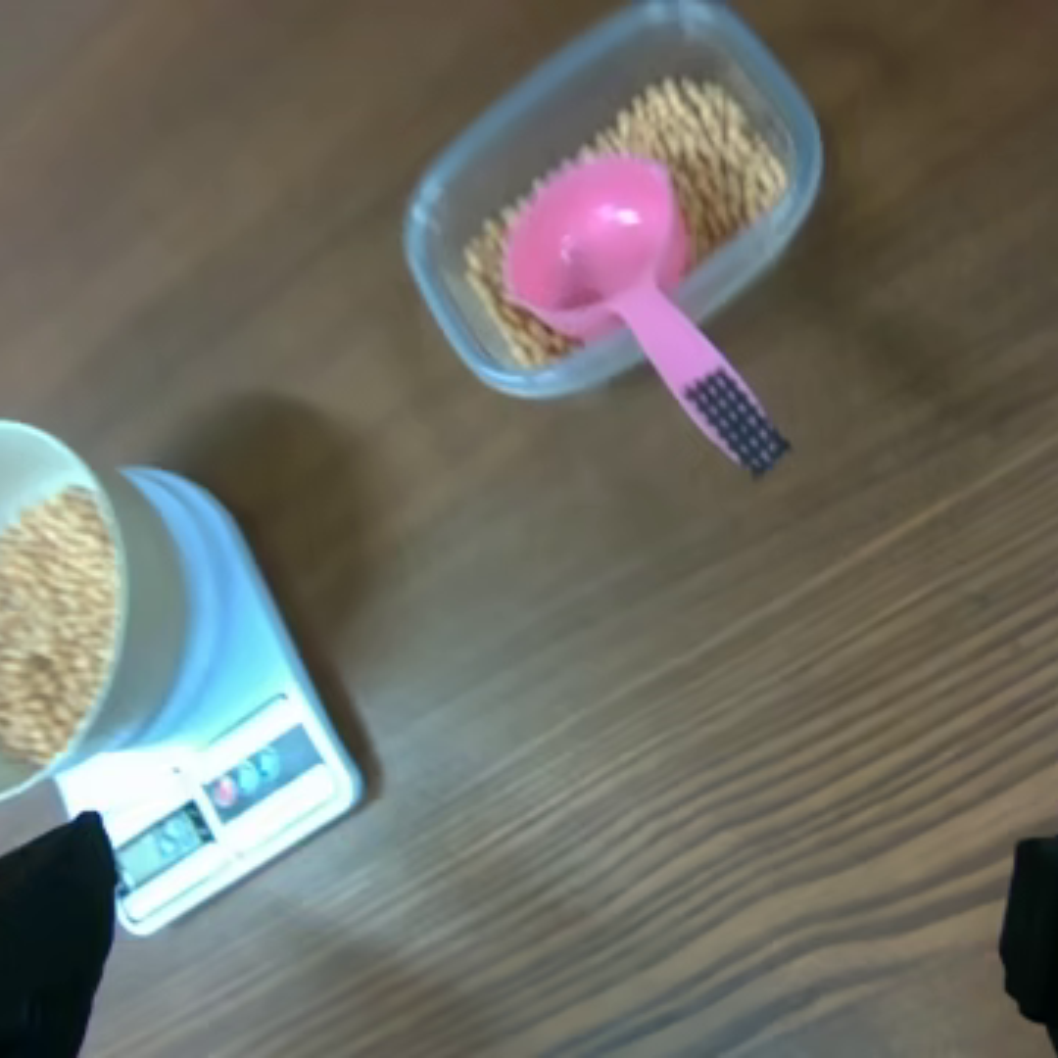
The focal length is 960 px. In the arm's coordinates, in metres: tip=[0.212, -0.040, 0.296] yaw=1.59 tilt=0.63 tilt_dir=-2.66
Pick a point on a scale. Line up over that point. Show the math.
Scale: at (227, 780)
Where the gripper would land: (819, 708)
Gap right in the picture ≈ -0.277 m
Gap up in the picture ≈ -0.040 m
Picture right, in the arm's axes = (cos(yaw), sin(yaw)) = (cos(1.59), sin(1.59)) = (-0.019, 1.000)
Picture up, in the arm's axes = (-sin(yaw), cos(yaw)) = (-1.000, -0.019)
Move = gap right × picture right + gap up × picture up = -0.277 × (-0.019, 1.000) + (-0.040) × (-1.000, -0.019) = (0.045, -0.276) m
Goal = tip + move = (0.212, -0.040) + (0.045, -0.276) = (0.257, -0.316) m
Distance to move = √(0.045² + (-0.276)²) = 0.280 m
Lined up to begin with (within 0.02 m)? 0.280 ≥ 0.02, so no
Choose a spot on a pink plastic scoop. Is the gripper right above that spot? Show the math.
Pink plastic scoop: at (595, 239)
Where the gripper would land: (819, 708)
Gap right in the picture ≈ -0.081 m
Gap up in the picture ≈ 0.192 m
Picture right, in the arm's axes = (cos(yaw), sin(yaw)) = (cos(1.59), sin(1.59)) = (-0.019, 1.000)
Picture up, in the arm's axes = (-sin(yaw), cos(yaw)) = (-1.000, -0.019)
Move = gap right × picture right + gap up × picture up = -0.081 × (-0.019, 1.000) + 0.192 × (-1.000, -0.019) = (-0.190, -0.085) m
Goal = tip + move = (0.212, -0.040) + (-0.190, -0.085) = (0.022, -0.125) m
Distance to move = √((-0.190)² + (-0.085)²) = 0.208 m
Lined up (within 0.02 m)? 0.208 ≥ 0.02, so no
